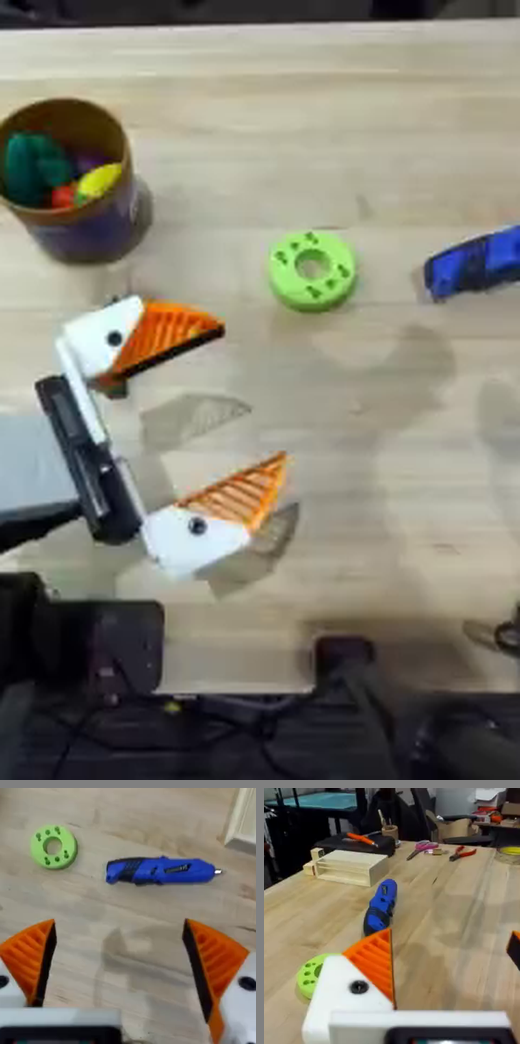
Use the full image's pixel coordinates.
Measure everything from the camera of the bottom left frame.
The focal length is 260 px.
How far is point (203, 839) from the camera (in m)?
0.52
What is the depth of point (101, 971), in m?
0.50
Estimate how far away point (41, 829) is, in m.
0.51
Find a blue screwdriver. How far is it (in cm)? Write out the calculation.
Location: (160, 869)
Edge pixels: (106, 871), (215, 869)
Size in pixels = sqrt((215 - 106)^2 + (871 - 869)^2) = 109 px
Physical size: about 20.1 cm
Distance = focal length * physical size / size in pixels = 260 * 20.1 / 109 = 47.9 cm
